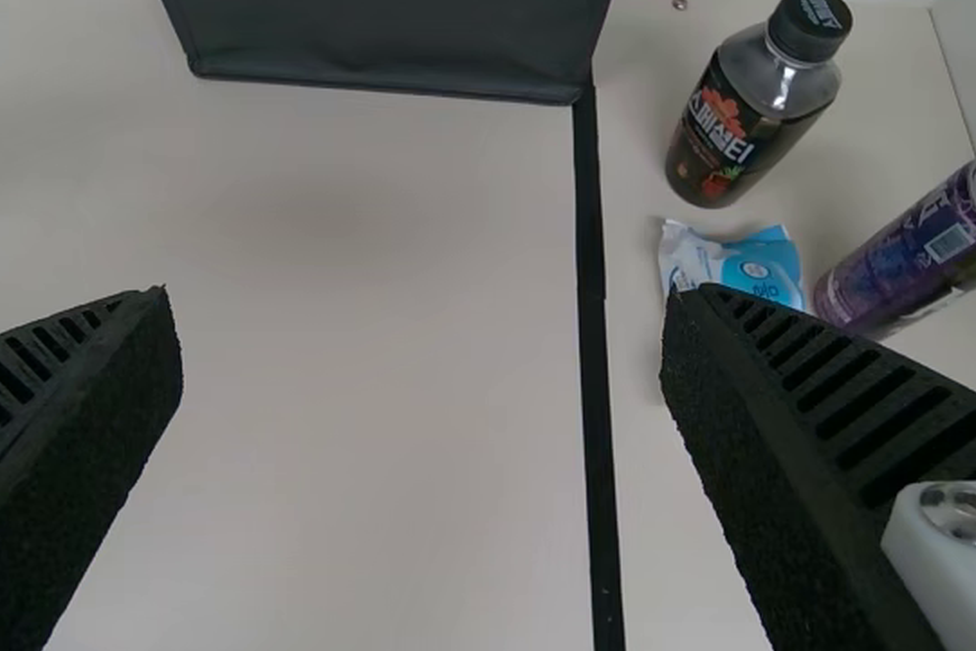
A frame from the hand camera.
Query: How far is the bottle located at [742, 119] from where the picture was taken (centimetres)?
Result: 41.9 cm
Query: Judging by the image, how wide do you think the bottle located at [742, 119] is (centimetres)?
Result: 7.2 cm
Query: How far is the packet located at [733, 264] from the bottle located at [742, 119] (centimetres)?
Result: 8.6 cm
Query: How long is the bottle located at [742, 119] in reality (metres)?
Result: 0.162 m
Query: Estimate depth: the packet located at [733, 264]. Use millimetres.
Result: 430 mm
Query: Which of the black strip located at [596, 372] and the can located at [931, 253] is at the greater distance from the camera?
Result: the black strip
